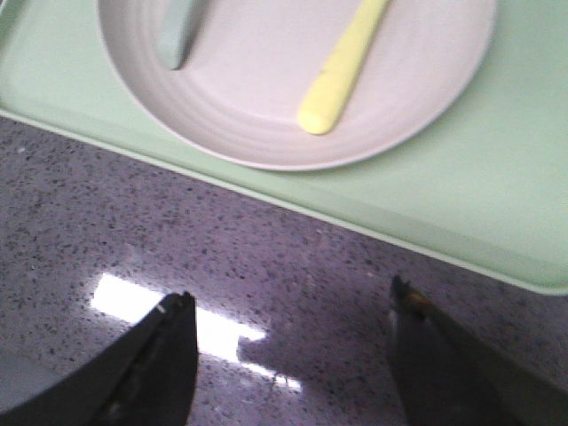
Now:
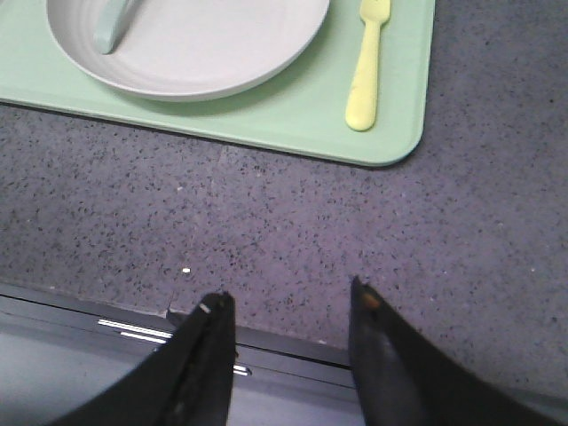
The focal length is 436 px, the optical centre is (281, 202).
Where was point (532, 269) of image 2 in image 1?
out of view
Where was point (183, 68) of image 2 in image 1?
[279, 99]
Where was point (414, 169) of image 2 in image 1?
out of view
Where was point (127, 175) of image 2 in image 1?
[203, 251]
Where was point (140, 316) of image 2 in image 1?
out of view
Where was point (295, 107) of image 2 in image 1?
[427, 175]
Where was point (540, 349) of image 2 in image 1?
out of view
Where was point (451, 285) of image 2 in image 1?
out of view
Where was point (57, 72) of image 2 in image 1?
[118, 89]
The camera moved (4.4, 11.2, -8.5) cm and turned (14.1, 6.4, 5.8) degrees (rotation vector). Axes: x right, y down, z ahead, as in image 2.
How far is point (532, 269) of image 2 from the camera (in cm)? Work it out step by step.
Same point in image 1: out of view, so can't triangulate
Depth ≈ 28.0 cm
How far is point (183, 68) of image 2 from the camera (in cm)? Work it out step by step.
Same point in image 1: (279, 99)
Lens distortion: small
Without the rotation = (279, 99) rotated by (-14.1, -6.4, -5.8) degrees = (226, 211)
Disparity in y = 211 - 68 = 143 px
Pixels from centre = 211 - 202 = 9 px
Depth = (focal length * move down - pixels from centre * move ahead) / disparity = (436 * 11.2 - 9 * (-8.5)) / 143 = (4883.2 - (-76.5)) / 143 = 4959.7 / 143 = 34.7 cm
